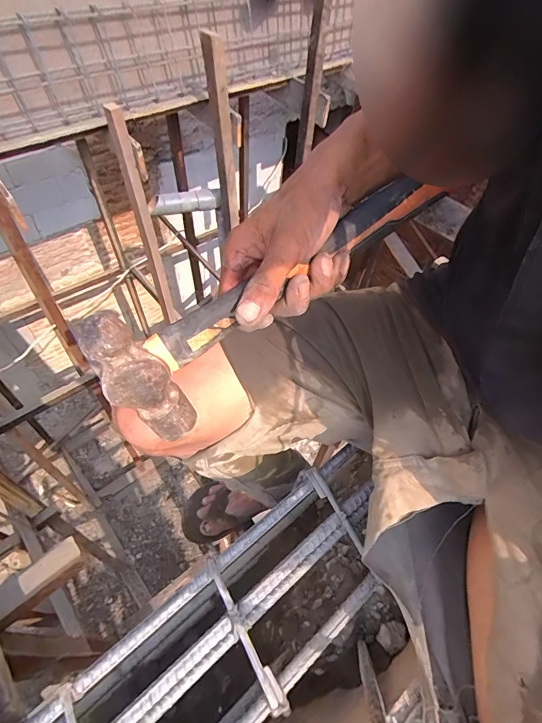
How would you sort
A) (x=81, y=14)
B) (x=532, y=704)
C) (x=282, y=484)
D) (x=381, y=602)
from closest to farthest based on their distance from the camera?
(x=532, y=704) < (x=381, y=602) < (x=282, y=484) < (x=81, y=14)

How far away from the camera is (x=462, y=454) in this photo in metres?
0.33

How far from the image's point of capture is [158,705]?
1.098 ft

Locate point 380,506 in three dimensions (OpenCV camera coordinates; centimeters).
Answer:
(10.0, 13.2, 34.7)

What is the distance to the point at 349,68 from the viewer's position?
7.177ft

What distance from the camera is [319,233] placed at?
0.890 feet

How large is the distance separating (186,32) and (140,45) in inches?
9.06

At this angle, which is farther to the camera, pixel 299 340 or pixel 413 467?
pixel 299 340

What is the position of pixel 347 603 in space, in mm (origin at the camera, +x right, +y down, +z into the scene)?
(78, 248, 392)

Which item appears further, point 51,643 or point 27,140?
point 27,140

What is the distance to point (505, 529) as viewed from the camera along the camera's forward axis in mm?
302

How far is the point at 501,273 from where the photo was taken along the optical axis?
29.3 centimetres

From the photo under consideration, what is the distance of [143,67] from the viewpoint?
162.5 centimetres

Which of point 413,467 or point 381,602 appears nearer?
point 413,467

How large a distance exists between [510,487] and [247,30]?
88.19 inches

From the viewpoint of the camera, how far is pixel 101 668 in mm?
346

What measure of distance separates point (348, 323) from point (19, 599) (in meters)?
0.74

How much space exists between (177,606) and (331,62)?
2622 mm

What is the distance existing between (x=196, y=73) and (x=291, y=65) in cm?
56.4

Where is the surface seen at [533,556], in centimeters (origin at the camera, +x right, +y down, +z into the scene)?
(19.8, 14.7, 28.8)

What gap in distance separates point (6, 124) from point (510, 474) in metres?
1.93

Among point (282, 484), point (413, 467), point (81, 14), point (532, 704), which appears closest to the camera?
point (532, 704)

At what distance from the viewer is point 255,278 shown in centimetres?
27.4
